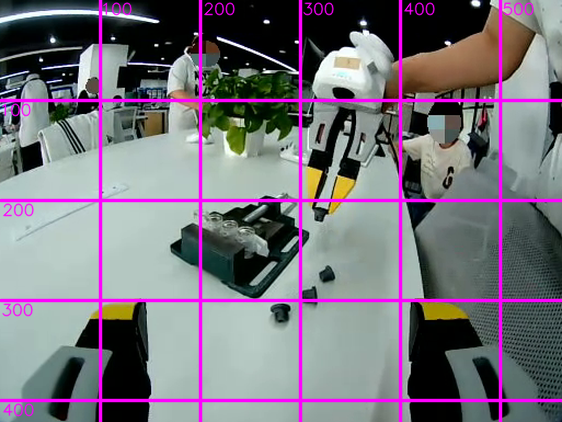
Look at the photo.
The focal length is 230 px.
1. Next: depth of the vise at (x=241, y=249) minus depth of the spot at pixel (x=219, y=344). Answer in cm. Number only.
5.8
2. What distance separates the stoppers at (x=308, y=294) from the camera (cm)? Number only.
22.4
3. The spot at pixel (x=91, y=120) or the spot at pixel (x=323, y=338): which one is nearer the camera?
spot at pixel (x=323, y=338)
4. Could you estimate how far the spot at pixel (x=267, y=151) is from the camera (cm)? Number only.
85.6
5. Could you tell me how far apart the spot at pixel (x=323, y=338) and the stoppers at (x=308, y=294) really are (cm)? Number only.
5.0
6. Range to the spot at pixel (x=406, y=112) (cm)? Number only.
427.4
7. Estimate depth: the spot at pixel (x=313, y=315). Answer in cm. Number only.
21.2
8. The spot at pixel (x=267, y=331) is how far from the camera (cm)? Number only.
19.0
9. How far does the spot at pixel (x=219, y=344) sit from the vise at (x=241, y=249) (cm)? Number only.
9.7
